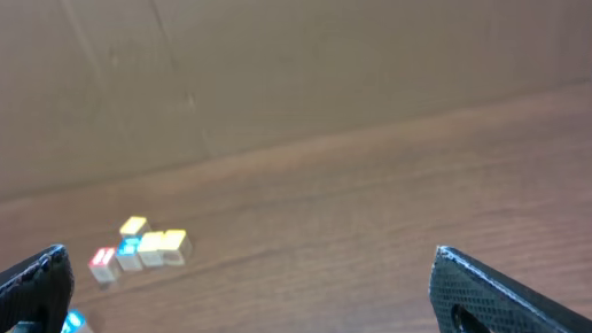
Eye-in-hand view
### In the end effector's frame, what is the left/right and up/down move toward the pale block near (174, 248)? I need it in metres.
0.096m to the left / 0.260m down

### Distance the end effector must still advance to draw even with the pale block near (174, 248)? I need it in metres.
0.293m

